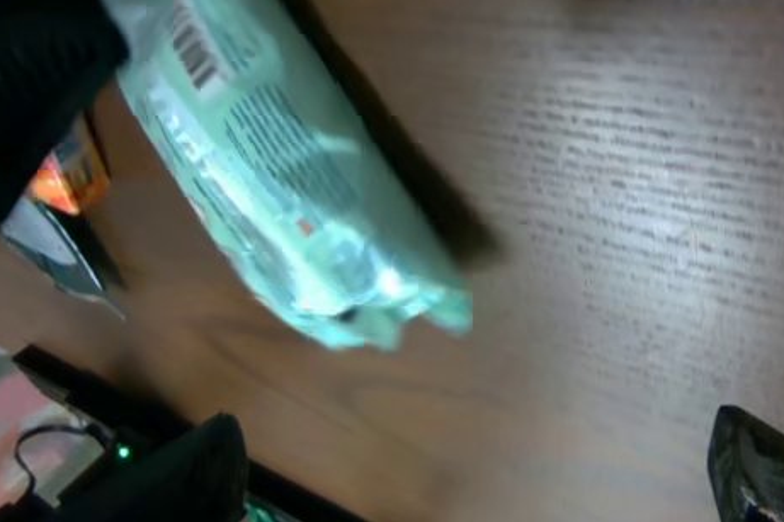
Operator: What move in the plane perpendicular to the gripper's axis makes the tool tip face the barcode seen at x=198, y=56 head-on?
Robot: 7 cm to the left, 6 cm up
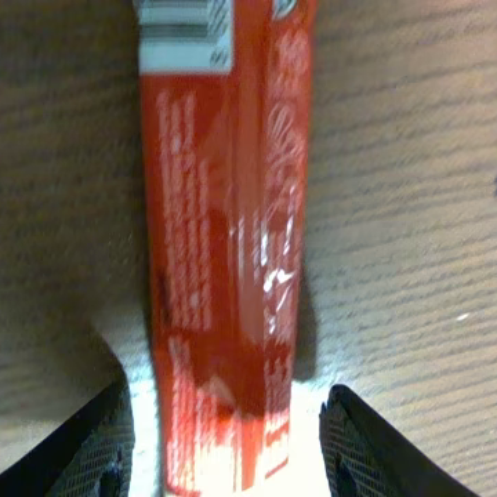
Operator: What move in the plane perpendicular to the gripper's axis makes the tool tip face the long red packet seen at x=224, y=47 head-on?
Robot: 0 cm to the right, 7 cm up
